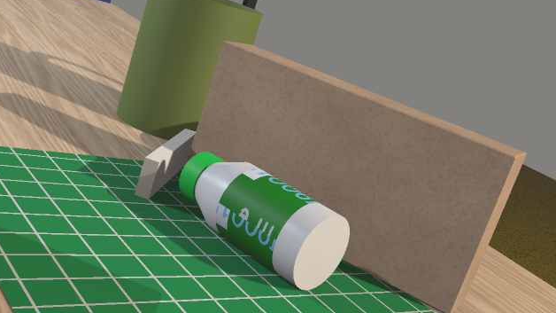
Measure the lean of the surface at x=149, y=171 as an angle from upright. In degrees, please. 0
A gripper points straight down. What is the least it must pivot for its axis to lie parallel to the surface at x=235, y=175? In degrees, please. 53
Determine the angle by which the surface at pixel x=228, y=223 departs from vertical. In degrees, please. 15
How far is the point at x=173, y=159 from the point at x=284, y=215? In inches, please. 4.9
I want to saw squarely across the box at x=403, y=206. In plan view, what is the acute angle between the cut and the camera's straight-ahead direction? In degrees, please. 30
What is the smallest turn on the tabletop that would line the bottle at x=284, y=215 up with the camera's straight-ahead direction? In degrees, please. 53
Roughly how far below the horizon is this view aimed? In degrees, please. 14
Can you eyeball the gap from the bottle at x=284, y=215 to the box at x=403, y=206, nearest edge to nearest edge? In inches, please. 1.0
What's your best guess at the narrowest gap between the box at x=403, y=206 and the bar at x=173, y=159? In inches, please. 0.2
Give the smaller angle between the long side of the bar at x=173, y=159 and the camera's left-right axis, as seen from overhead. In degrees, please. 83
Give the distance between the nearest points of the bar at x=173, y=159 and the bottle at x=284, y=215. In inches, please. 0.6
